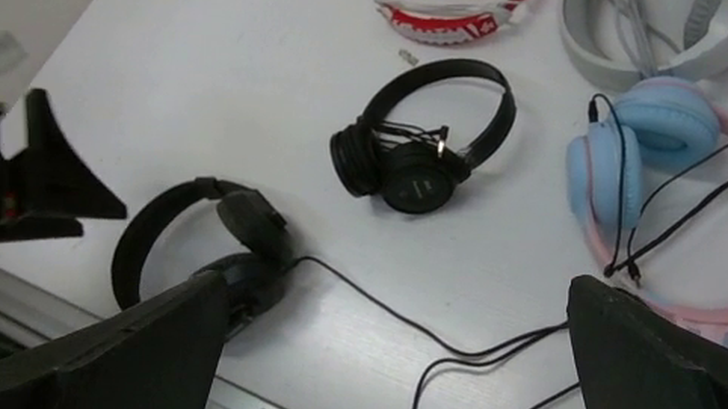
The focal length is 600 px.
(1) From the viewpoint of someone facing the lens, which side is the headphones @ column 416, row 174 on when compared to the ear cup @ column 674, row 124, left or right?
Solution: Right
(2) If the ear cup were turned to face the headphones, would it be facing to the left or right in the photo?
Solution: Left
